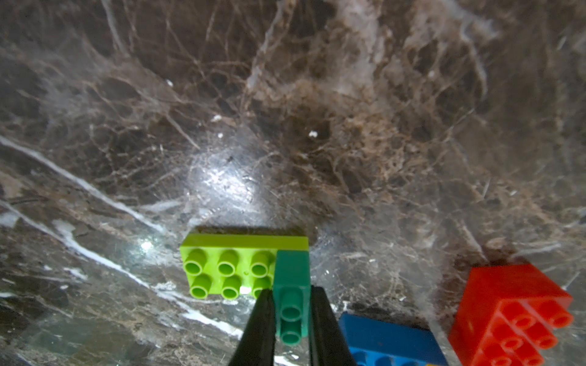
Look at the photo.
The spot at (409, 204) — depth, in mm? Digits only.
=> 99
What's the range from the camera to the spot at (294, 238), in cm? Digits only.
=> 10.7
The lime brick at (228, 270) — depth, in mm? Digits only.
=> 102
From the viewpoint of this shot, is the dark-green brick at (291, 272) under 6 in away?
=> yes
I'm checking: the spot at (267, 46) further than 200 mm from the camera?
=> no
